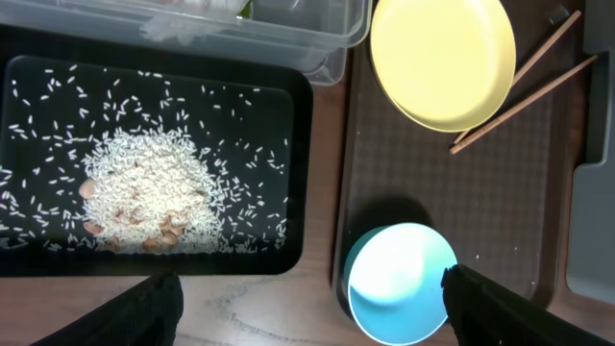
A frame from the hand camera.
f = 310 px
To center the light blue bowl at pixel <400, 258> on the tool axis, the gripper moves 0.100 m to the right and 0.163 m down.
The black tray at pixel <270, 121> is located 0.239 m from the end effector's fingertips.
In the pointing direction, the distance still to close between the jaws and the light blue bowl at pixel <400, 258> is 0.198 m.
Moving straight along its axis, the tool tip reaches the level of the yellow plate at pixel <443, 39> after 0.324 m.
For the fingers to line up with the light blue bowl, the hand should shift 0.100 m to the right.
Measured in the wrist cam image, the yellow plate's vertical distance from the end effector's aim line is 0.053 m up.
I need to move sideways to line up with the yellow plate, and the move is 0.156 m to the right.
